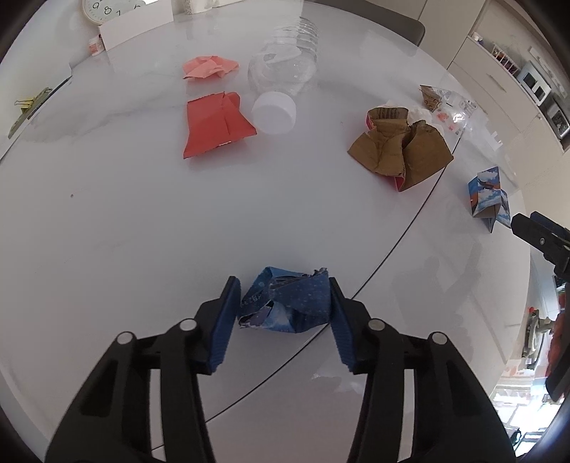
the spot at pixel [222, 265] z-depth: 13.0 centimetres
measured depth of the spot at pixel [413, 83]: 25.9 centimetres
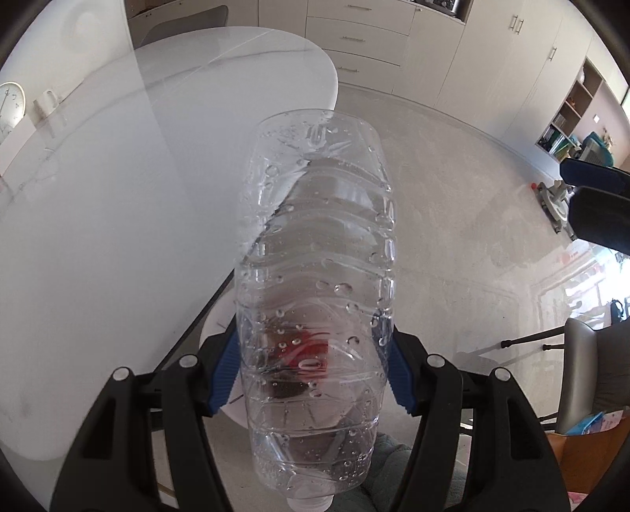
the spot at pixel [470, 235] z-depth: 110.2 centimetres
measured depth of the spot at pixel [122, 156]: 17.8 centimetres
